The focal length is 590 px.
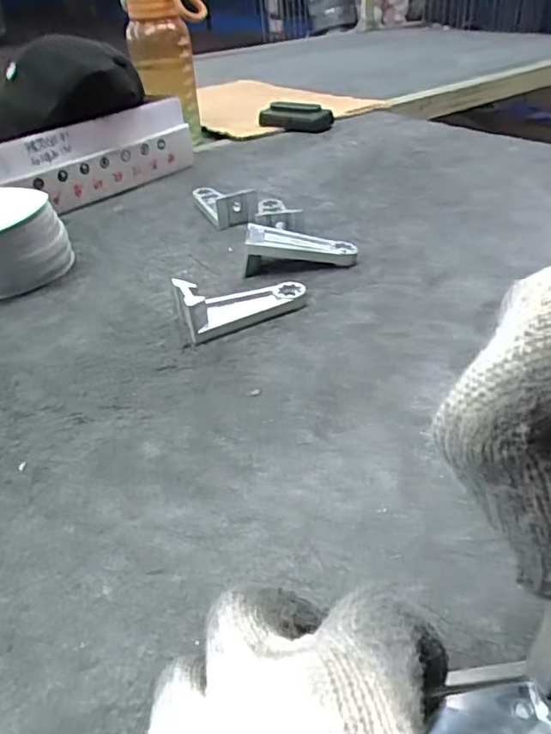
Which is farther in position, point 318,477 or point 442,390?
point 442,390

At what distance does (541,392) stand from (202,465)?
0.649ft

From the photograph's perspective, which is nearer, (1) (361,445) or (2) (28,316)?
(1) (361,445)

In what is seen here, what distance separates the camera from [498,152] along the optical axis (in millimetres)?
743

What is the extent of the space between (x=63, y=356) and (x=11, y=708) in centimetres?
23.7

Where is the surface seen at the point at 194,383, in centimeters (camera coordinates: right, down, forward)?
(-5.1, 1.1, 37.1)

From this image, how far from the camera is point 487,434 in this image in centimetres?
15.2

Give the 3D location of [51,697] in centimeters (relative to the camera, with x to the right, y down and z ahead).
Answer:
(-8.1, 12.0, 21.3)

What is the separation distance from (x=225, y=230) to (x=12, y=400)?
0.286 metres

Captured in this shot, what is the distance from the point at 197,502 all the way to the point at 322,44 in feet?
5.688

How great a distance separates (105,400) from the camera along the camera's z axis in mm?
361

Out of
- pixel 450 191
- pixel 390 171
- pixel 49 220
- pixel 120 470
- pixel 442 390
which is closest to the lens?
pixel 120 470

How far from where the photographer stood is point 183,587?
247mm

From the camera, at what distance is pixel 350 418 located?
1.092 ft

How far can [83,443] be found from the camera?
32.8 centimetres

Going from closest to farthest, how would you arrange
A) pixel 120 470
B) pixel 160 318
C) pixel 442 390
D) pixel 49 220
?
pixel 120 470 < pixel 442 390 < pixel 160 318 < pixel 49 220

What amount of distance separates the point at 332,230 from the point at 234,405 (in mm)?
268

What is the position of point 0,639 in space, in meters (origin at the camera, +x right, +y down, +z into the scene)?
(-0.109, 0.108, 0.233)

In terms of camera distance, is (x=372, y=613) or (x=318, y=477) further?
(x=318, y=477)

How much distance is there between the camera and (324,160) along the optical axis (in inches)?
29.17

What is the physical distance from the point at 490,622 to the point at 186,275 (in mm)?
361

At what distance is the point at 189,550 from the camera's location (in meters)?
0.263

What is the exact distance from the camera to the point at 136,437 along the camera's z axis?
0.330m
